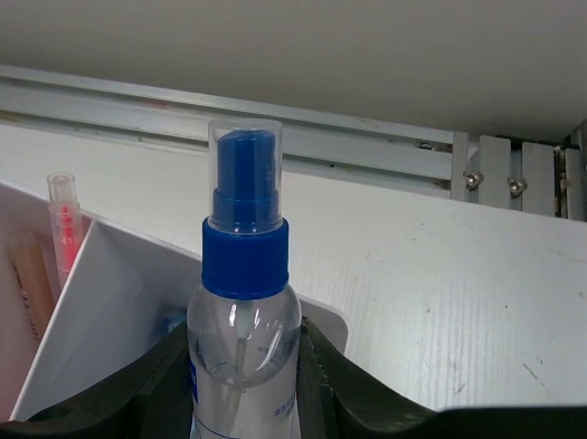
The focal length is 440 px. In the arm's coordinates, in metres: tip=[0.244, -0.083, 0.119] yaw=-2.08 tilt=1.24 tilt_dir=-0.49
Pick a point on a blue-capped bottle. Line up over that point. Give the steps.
Blue-capped bottle: at (244, 251)
Where the gripper would land: (247, 328)
Error right in the picture ~ 0.003 m
Error up in the picture ~ 0.007 m
Picture right, in the arm's axes = (cos(yaw), sin(yaw)) = (cos(-2.08), sin(-2.08)) = (-0.487, -0.873)
Picture up, in the arm's axes = (-sin(yaw), cos(yaw)) = (0.873, -0.487)
Move = error right * picture right + error up * picture up = 0.003 * (-0.487, -0.873) + 0.007 * (0.873, -0.487) = (0.005, -0.006) m
Goal = tip + move = (0.244, -0.083) + (0.005, -0.006) = (0.249, -0.089) m
Length of the move = sqrt(0.005**2 + (-0.006)**2) = 0.008 m
Lined up already (within 0.02 m)? 0.008 < 0.02, so yes
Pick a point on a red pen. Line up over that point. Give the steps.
Red pen: at (63, 223)
Where the gripper would land: (247, 328)
Error right in the picture ~ -0.058 m
Error up in the picture ~ 0.030 m
Picture right, in the arm's axes = (cos(yaw), sin(yaw)) = (cos(-2.08), sin(-2.08)) = (-0.487, -0.873)
Picture up, in the arm's axes = (-sin(yaw), cos(yaw)) = (0.873, -0.487)
Move = error right * picture right + error up * picture up = -0.058 * (-0.487, -0.873) + 0.030 * (0.873, -0.487) = (0.054, 0.036) m
Goal = tip + move = (0.244, -0.083) + (0.054, 0.036) = (0.298, -0.047) m
Length of the move = sqrt(0.054**2 + 0.036**2) = 0.065 m
Lined up already (within 0.02 m)? 0.065 >= 0.02, so no
